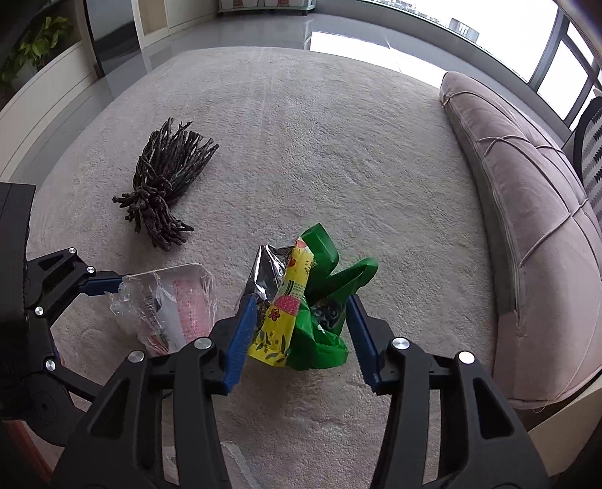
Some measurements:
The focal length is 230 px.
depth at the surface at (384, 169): 10.4 inches
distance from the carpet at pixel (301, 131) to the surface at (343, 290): 9.1 inches
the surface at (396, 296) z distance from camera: 7.6 inches
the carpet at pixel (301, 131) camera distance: 11.2 inches
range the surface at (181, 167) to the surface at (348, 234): 7.4 inches
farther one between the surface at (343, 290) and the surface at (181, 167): the surface at (181, 167)
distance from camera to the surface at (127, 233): 7.9 inches
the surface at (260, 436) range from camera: 5.2 inches
